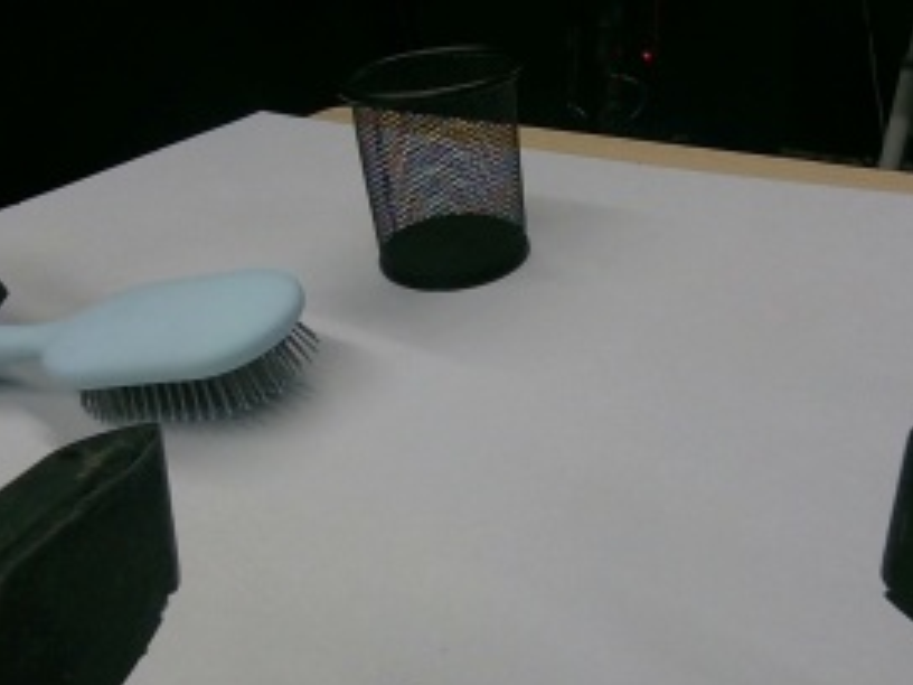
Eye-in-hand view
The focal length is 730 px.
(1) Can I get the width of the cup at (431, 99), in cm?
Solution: 7.5 cm
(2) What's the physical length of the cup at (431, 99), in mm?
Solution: 124 mm
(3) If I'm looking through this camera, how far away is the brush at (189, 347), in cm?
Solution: 27.7 cm
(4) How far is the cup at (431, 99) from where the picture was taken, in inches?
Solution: 12.4 in
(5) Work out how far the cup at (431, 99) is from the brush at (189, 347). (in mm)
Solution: 147 mm
